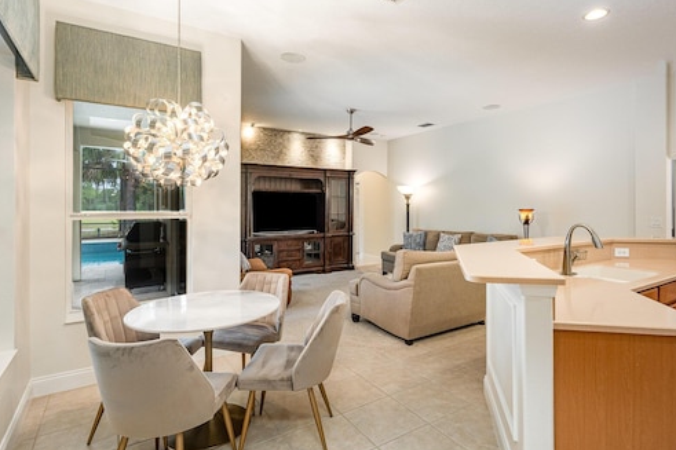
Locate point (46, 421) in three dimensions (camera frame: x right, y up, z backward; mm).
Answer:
(-1808, -1216, -2618)

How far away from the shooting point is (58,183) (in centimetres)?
291

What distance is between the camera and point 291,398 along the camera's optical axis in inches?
110

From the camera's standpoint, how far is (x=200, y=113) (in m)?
2.40

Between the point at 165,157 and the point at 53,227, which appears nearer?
the point at 165,157

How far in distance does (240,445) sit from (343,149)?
6.52 meters

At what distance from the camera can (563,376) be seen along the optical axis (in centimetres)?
156

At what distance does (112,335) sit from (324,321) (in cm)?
131

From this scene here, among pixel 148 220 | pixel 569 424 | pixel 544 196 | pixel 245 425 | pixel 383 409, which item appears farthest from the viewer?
pixel 544 196

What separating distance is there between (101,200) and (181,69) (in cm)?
122

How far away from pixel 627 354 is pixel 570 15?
8.51ft

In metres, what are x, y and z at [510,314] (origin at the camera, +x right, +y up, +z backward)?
(0.88, -0.45, -1.92)

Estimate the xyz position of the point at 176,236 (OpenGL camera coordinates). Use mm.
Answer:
(-1373, -82, -3419)

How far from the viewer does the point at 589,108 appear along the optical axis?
4.78 m

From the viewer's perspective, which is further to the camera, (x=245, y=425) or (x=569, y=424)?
(x=245, y=425)

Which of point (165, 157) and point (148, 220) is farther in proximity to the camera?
point (148, 220)

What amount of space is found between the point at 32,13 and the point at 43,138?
86 cm

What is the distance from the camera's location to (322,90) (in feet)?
16.2

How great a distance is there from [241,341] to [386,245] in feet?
22.0

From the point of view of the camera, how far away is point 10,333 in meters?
2.48

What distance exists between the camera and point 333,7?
2809mm

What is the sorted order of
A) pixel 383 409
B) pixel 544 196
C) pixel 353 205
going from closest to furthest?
pixel 383 409
pixel 544 196
pixel 353 205

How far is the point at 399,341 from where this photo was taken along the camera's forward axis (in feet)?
12.6
